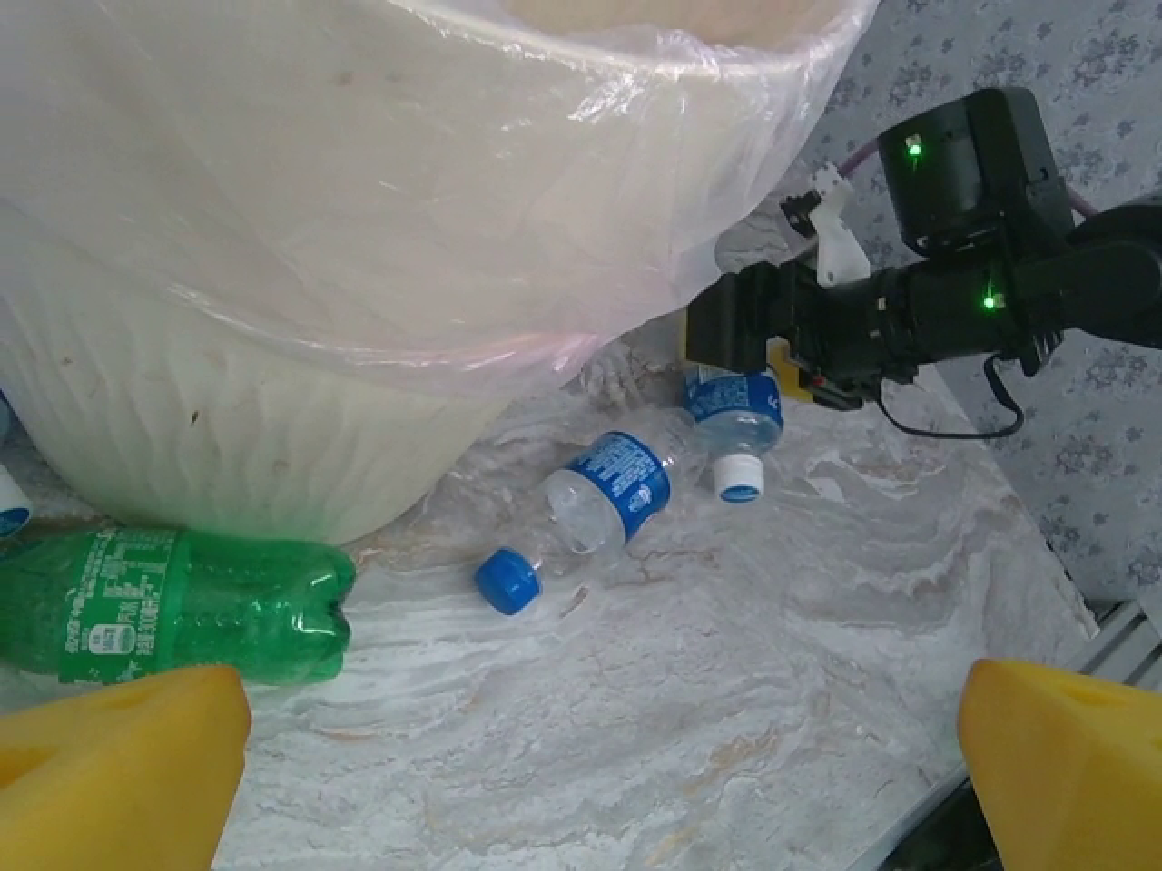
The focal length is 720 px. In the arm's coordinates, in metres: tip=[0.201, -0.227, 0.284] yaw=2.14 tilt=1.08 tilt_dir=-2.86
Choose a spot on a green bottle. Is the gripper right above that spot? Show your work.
Green bottle: pixel (182, 610)
Going straight down, the gripper lands at: (305, 825)
Gap right in the image ≈ -0.066 m
Gap up in the image ≈ 0.065 m
Image right, in the arm's axes = (cos(yaw), sin(yaw)) = (cos(2.14), sin(2.14)) = (-0.539, 0.842)
Image up, in the arm's axes = (-sin(yaw), cos(yaw)) = (-0.842, -0.539)
Move = gap right × image right + gap up × image up = -0.066 × (-0.539, 0.842) + 0.065 × (-0.842, -0.539) = (-0.019, -0.091) m
Goal = tip + move = (0.201, -0.227) + (-0.019, -0.091) = (0.182, -0.318) m
Length of the move = √((-0.019)² + (-0.091)²) = 0.093 m
Lined up (within 0.02 m)? 0.093 ≥ 0.02, so no
